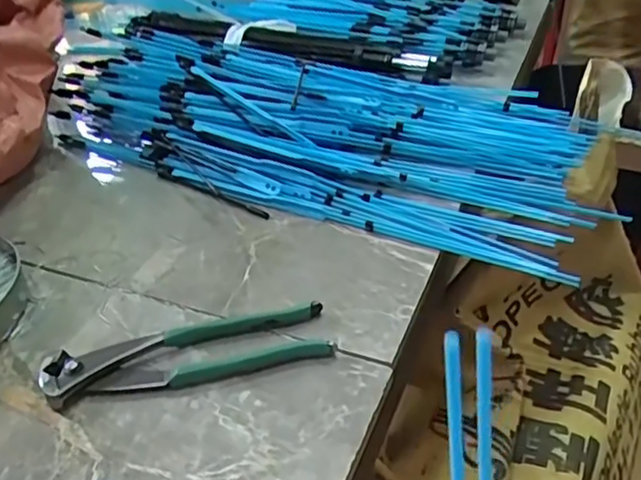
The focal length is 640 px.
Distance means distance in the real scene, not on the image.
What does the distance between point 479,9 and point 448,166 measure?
0.307 m

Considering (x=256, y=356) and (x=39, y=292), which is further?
(x=39, y=292)

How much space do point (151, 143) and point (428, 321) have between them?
1.083 feet

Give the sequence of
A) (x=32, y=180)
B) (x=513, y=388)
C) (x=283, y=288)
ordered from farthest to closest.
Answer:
(x=513, y=388), (x=32, y=180), (x=283, y=288)

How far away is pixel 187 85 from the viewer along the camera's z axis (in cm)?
57.5

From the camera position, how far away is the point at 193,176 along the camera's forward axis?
522 millimetres

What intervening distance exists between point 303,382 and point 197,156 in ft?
0.810

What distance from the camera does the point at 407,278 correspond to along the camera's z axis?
41.9cm

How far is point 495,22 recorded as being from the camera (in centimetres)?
72.9

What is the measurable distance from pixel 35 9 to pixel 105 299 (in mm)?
309

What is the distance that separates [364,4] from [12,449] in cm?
59.4

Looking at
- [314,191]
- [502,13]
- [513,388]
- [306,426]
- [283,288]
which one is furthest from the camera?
[502,13]

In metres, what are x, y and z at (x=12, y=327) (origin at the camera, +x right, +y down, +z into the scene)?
(-0.193, 0.055, 0.399)

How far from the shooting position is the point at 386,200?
1.590 ft

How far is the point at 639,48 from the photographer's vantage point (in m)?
1.261

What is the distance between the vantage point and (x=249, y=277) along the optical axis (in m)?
0.426

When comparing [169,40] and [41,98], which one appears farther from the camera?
[169,40]

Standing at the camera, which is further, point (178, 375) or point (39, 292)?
point (39, 292)

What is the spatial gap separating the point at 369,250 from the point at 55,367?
213 mm

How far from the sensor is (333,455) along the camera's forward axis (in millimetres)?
315

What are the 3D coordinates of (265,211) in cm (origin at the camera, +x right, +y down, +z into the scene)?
(-4.2, -2.2, 48.5)

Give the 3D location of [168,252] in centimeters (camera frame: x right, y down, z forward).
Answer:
(-10.8, 0.9, 45.2)

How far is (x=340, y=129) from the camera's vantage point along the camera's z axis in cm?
53.5
